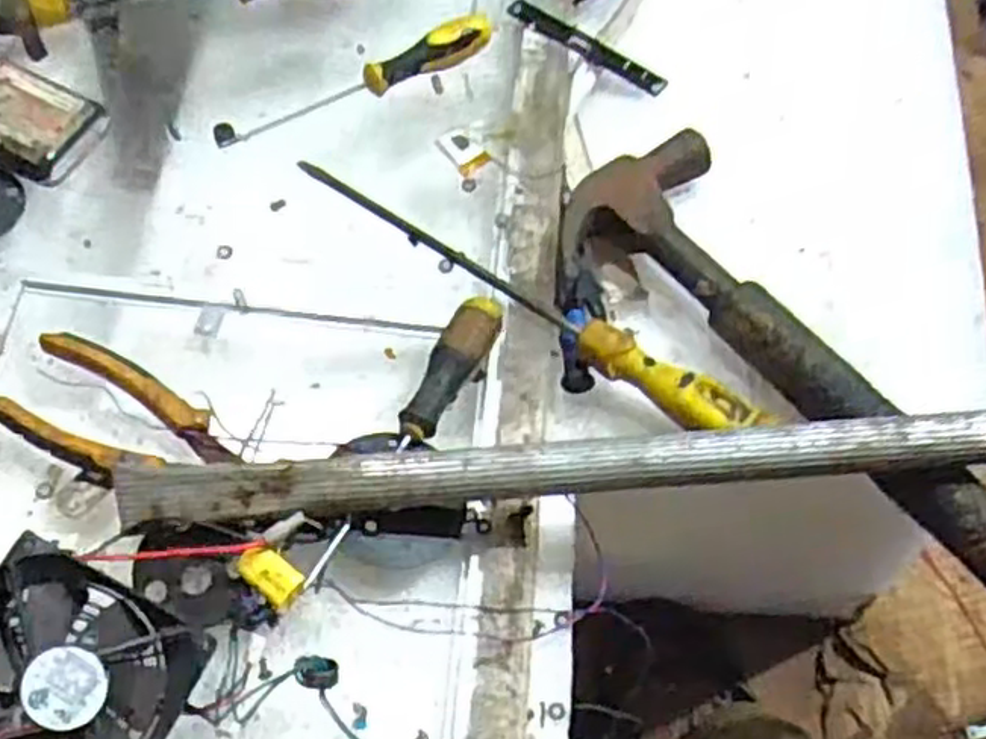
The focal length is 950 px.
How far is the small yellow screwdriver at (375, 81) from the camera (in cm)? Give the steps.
Edges: (219, 147), (493, 25)
Actual size across the line of sight ≈ 17.9 cm
Apparent size = √((493 − 219)² + (147 − 25)²) = 300 px
Depth = focal length × actual size / apparent size = 950 × 17.9 / 300 = 56.7 cm
